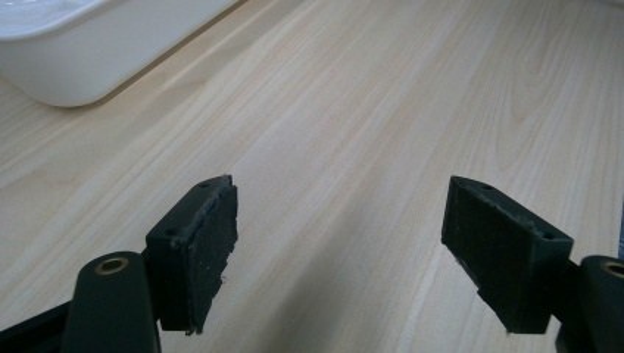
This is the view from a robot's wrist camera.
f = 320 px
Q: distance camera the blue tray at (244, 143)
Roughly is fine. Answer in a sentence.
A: I don't see the blue tray anywhere in the frame.
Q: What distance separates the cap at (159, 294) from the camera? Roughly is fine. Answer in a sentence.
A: I can't spot any cap.
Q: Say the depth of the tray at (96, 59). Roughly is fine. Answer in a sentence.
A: From the viewpoint of this photo, the tray at (96, 59) is 15 centimetres away.
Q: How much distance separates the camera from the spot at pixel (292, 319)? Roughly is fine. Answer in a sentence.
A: The distance between the lens and the spot at pixel (292, 319) is 13 centimetres.
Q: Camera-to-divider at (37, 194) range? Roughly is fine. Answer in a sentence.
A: I can't find the divider in this picture.
